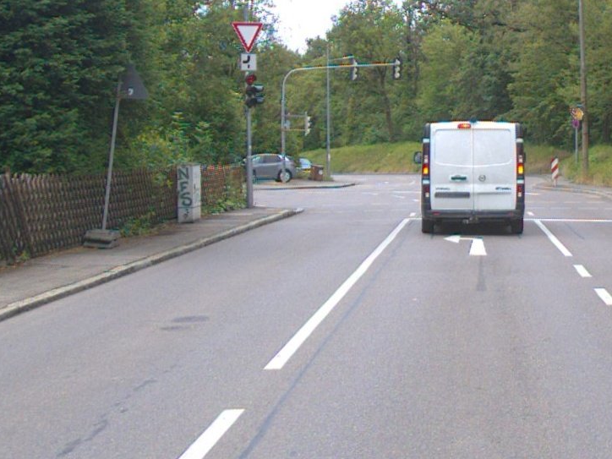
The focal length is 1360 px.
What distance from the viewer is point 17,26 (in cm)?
1977

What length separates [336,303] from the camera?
45.8 feet

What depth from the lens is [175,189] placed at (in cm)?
2554

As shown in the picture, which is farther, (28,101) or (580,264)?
(28,101)

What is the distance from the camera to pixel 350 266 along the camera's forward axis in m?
18.4

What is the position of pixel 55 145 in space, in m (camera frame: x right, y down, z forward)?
(-3.47, -1.13, 19.71)

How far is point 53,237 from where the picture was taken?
19.4 metres

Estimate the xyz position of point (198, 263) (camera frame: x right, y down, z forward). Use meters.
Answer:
(-1.53, 0.46, 20.19)

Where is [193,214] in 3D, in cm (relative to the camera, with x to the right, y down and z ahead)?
(-221, -30, 2770)

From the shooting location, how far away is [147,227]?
25.0 metres

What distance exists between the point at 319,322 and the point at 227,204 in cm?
2027

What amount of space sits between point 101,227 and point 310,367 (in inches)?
498

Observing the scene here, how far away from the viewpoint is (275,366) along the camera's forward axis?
9.96 m

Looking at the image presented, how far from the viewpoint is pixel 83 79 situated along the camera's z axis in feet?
65.9

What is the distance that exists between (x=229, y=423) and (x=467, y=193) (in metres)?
16.4

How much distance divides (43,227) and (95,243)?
2142 mm

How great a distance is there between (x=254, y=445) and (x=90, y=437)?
1.07m

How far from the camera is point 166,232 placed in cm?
2634

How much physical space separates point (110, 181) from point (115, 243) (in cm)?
166
